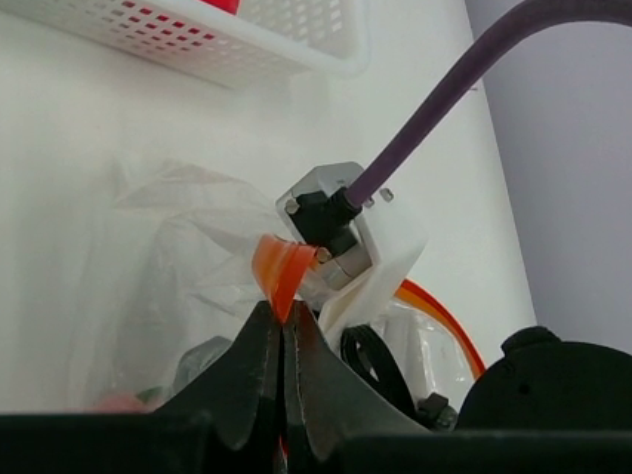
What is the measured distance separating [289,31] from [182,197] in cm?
15.5

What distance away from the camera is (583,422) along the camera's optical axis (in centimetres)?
13.1

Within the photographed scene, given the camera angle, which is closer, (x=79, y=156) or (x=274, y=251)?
(x=274, y=251)

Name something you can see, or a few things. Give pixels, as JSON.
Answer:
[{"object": "clear zip-top bag", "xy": [169, 248]}]

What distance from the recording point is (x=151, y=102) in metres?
0.389

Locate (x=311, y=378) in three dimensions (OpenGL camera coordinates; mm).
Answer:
(-1, -23, -95)

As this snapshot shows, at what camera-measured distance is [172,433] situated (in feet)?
0.110

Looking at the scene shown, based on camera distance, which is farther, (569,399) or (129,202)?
(129,202)

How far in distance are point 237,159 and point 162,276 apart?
0.379 ft

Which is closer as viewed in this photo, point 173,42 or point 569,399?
point 569,399

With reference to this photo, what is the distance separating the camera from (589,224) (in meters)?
0.698

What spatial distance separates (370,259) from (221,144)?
0.842ft

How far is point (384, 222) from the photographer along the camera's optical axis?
0.199 meters

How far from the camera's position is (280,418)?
0.090 metres

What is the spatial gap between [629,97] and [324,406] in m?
0.718

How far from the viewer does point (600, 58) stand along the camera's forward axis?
2.319 feet

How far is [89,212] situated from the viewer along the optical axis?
0.337m

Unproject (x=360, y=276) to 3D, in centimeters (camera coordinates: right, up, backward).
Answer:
(1.5, -1.3, -20.0)
